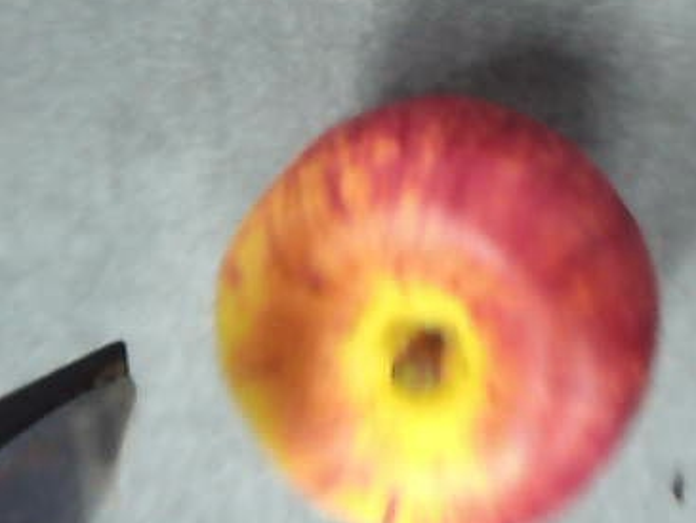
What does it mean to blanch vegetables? Boil briefly, then cool in ice water
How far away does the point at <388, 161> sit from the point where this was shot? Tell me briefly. The point at <388, 161> has a depth from the camera of 12.4 centimetres.
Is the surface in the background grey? Yes, it's grey
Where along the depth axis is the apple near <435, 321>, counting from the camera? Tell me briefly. Relative to the camera, the apple near <435, 321> sits at a depth of 12.7 centimetres.
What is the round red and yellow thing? An apple
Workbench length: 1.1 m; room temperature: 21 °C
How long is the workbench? The workbench is 1.1 m long.
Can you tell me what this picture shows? A red and yellow apple sits on a grey surface, with the dark tip of what looks like a gripper at the lower left.
